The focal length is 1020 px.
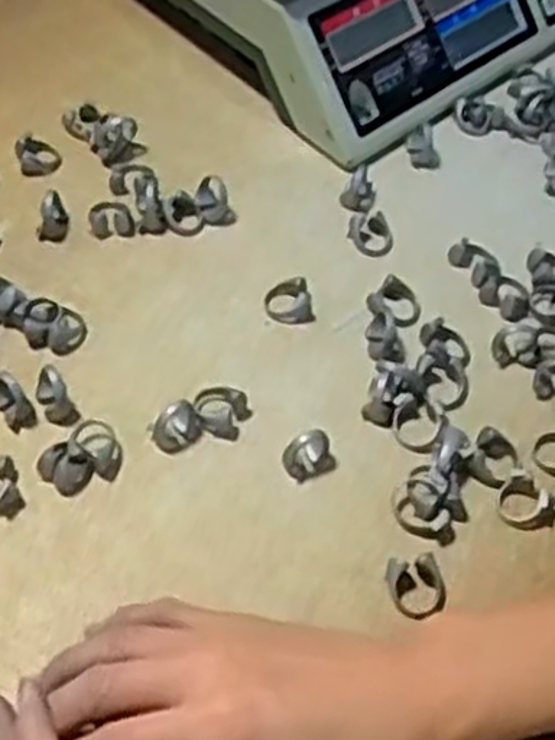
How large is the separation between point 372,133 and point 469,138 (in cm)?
7.2

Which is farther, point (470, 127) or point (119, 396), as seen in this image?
point (470, 127)

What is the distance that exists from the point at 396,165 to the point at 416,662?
310mm

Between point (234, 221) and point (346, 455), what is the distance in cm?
15.8

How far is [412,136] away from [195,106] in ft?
0.44

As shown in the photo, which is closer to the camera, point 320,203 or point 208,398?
point 208,398

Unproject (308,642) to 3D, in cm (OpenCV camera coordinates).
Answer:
(1.1, 9.9, 38.7)

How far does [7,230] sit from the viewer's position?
0.54 metres

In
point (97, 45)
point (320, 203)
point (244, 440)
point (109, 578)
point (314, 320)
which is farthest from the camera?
point (97, 45)

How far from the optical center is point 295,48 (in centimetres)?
56.5

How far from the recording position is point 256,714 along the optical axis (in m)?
0.35

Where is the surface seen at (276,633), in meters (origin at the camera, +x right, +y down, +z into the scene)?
(0.000, 0.097, 0.391)

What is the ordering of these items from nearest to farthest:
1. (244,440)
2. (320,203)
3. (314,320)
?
1. (244,440)
2. (314,320)
3. (320,203)

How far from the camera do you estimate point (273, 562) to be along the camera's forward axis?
0.44 m

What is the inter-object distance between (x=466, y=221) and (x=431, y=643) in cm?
25.9

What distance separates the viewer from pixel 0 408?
18.51 inches

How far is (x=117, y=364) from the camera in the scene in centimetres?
49.3

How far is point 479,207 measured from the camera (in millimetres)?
575

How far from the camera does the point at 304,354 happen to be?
50.9cm

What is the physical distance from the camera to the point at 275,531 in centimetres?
44.9

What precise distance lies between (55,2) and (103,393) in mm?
333

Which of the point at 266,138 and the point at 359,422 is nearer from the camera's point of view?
the point at 359,422

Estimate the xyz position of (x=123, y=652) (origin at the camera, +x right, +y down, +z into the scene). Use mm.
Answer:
(-55, 100, 376)
